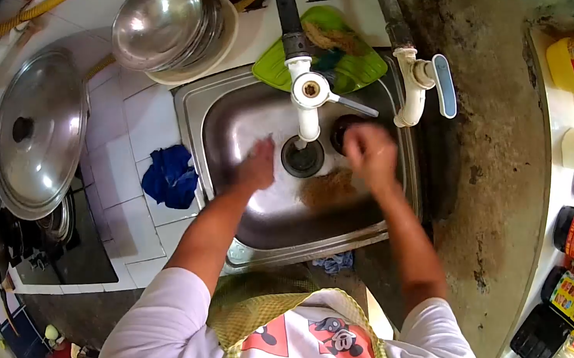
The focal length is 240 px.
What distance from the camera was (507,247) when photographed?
0.772ft

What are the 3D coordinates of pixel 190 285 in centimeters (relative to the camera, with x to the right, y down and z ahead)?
(-10.9, 11.4, 22.8)

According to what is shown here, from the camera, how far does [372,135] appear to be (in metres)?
0.34

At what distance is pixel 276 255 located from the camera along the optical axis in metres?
0.49

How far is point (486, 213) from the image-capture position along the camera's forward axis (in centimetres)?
28.5

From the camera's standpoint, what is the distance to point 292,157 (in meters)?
0.63

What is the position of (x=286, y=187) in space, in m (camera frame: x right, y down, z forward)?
(-0.002, 0.021, 0.621)

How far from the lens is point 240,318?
0.767ft

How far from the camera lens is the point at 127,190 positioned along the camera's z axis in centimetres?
46.6

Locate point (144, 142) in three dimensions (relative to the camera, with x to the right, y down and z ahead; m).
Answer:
(-0.317, -0.087, 0.458)

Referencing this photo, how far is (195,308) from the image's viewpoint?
21.4 cm

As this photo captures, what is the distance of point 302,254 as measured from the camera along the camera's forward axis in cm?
49.0

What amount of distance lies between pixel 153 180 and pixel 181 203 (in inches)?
3.11

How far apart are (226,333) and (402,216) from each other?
30.5 centimetres

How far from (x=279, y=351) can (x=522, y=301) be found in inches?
14.29

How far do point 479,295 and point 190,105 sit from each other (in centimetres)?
68.2

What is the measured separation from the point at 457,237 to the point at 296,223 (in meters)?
0.38
